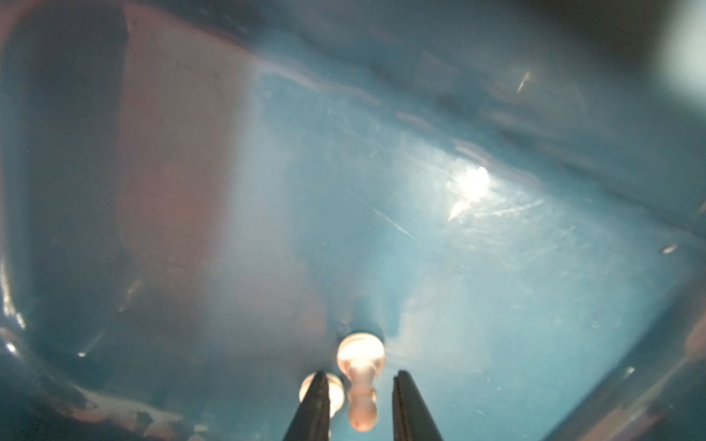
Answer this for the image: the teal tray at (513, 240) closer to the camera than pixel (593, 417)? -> Yes
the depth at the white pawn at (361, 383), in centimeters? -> 9.5 cm
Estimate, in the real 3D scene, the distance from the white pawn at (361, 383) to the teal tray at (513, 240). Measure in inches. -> 2.3 in
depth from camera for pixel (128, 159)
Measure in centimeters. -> 8.1 cm
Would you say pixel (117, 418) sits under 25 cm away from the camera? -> Yes
